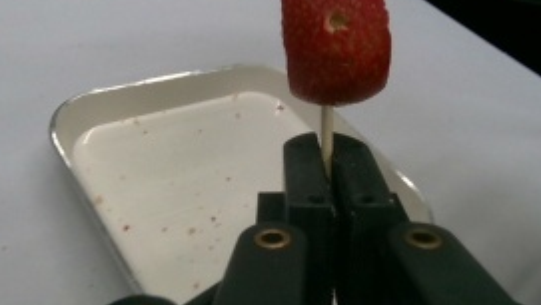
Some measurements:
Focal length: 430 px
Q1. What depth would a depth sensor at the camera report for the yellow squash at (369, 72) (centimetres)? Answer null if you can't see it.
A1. null

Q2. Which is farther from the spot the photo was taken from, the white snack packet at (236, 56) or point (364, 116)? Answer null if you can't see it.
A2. null

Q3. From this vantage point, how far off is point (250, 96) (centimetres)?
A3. approximately 27.6 centimetres

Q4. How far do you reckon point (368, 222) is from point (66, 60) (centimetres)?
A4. approximately 23.4 centimetres

